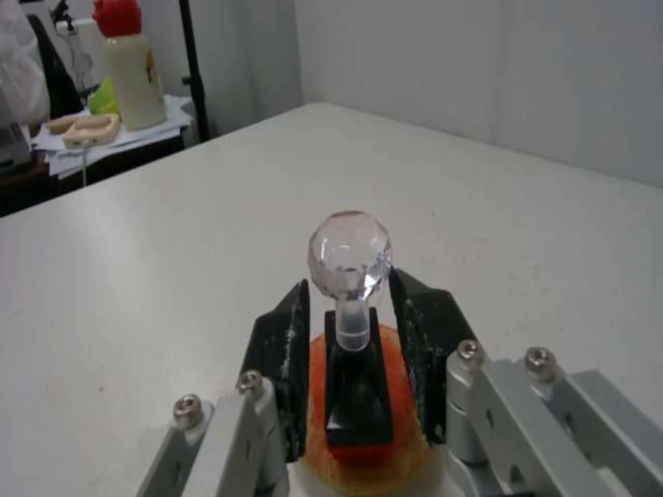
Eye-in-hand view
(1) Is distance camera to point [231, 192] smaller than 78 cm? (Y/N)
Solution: Y
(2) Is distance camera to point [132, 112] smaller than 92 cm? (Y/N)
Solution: Y
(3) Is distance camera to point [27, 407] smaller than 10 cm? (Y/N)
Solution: N
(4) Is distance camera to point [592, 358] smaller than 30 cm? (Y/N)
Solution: Y
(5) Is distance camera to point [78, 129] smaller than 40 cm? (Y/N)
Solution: N
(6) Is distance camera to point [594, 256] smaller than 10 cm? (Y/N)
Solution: N
